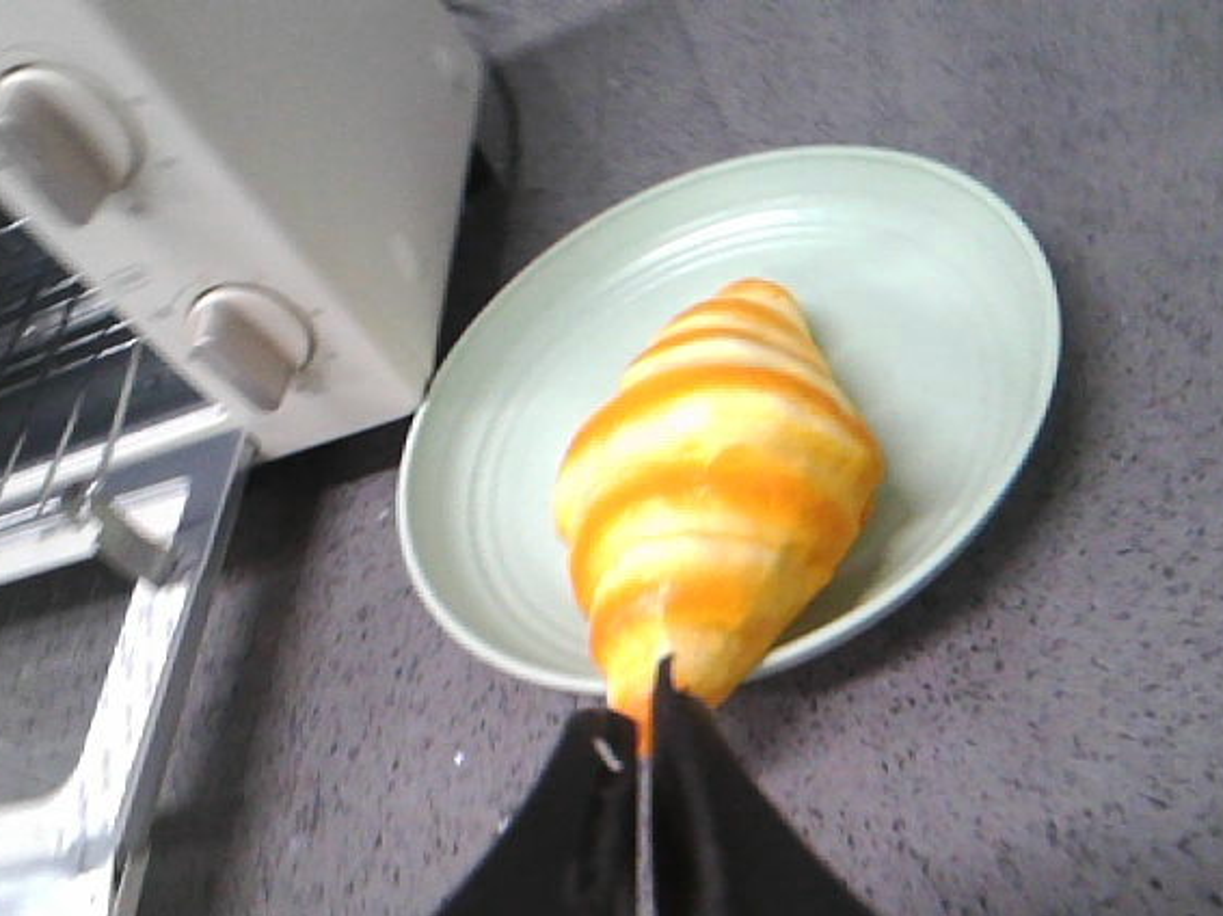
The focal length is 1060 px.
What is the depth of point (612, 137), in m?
0.452
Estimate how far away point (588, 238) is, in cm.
37.1
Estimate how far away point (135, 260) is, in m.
0.300
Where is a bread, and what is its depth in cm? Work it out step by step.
Position in the image: (716, 482)
Edge pixels: (593, 413), (812, 602)
Size in the image = √((812 − 593)² + (602 − 413)²) = 289 px
Physical size ≈ 7.0 cm
Distance = focal length × physical size / size in the image = 1060 × 7.0 / 289 = 25.7 cm
